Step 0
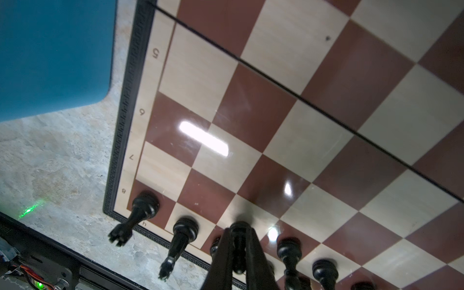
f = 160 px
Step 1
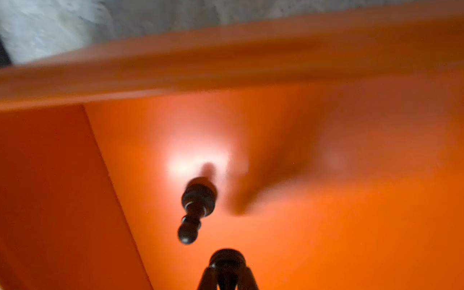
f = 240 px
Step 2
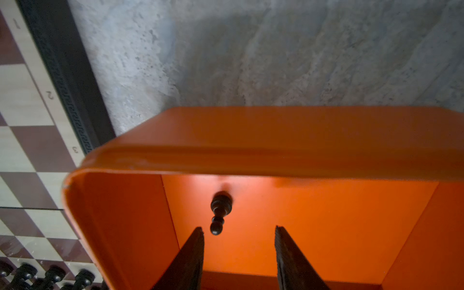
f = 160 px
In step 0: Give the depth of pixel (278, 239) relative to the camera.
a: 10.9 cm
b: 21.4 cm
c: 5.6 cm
a
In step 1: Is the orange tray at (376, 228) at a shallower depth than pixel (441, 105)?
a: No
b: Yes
a
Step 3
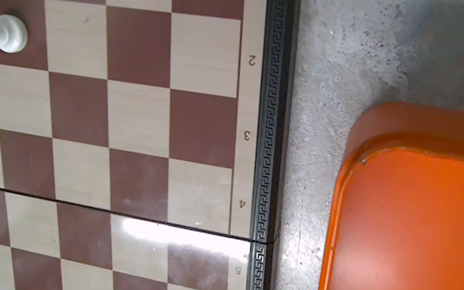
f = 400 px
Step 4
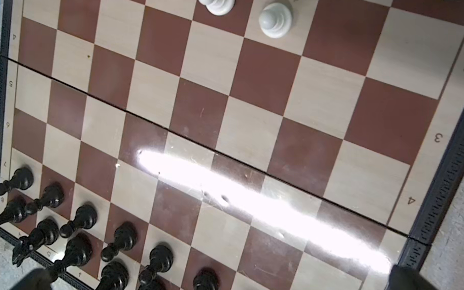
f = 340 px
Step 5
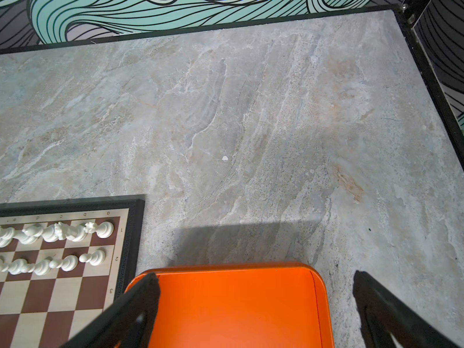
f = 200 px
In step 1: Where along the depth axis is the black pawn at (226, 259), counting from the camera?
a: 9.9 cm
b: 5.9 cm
a
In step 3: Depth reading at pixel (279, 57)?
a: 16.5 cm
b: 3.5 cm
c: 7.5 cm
a
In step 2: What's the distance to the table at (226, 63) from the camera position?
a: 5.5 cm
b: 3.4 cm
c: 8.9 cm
c
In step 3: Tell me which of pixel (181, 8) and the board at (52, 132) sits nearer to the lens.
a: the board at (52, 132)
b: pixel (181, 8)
b
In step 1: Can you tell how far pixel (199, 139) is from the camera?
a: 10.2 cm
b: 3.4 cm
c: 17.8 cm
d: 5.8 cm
a
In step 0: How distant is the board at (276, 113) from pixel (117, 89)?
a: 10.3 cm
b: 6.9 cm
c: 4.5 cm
a
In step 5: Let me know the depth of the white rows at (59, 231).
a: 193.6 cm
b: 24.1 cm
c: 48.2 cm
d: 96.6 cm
b
